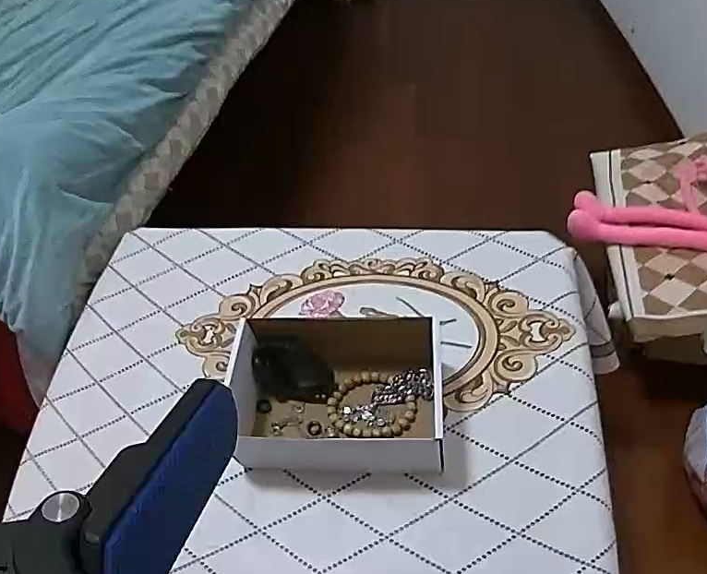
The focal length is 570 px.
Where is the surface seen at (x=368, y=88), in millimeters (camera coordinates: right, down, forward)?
(37, -649, 1796)

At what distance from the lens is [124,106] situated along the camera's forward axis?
771 mm

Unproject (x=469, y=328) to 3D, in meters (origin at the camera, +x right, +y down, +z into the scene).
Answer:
(0.116, 0.043, 0.567)

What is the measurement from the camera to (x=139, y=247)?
71.6 cm

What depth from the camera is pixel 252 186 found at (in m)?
1.510

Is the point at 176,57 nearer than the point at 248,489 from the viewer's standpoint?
No

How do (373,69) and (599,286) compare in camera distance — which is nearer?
(599,286)

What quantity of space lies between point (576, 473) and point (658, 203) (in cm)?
70.8

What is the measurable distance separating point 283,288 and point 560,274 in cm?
30.7

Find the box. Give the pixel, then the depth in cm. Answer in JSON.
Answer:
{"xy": [337, 449], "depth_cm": 44.4}

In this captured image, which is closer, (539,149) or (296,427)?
(296,427)

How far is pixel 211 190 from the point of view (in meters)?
1.523

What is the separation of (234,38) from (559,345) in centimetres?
95.8

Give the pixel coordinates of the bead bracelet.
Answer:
(364,405)

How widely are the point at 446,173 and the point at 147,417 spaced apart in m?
1.104

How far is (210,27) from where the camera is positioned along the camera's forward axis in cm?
98.6

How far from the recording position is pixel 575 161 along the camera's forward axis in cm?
142.7

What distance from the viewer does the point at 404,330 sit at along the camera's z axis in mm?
512

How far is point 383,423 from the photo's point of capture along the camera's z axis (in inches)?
20.00
